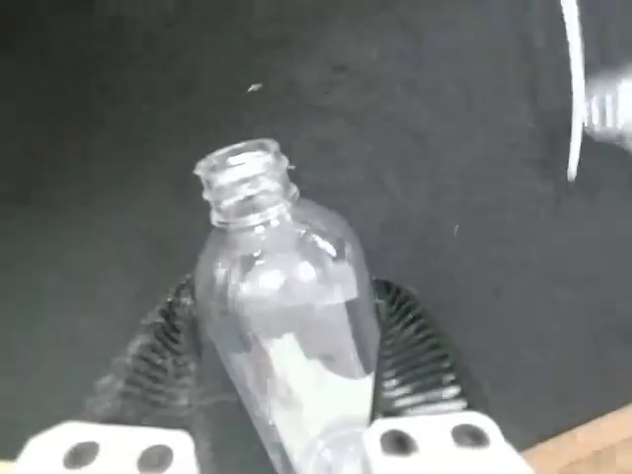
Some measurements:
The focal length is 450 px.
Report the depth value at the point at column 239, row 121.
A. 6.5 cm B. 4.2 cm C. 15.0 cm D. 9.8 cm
C. 15.0 cm
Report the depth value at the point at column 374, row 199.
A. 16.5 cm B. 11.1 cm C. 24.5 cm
A. 16.5 cm
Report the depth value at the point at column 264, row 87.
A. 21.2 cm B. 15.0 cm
B. 15.0 cm
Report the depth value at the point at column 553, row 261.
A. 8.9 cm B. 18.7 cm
B. 18.7 cm
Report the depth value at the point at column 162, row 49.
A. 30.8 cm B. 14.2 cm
B. 14.2 cm
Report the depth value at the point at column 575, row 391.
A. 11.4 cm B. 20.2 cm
B. 20.2 cm
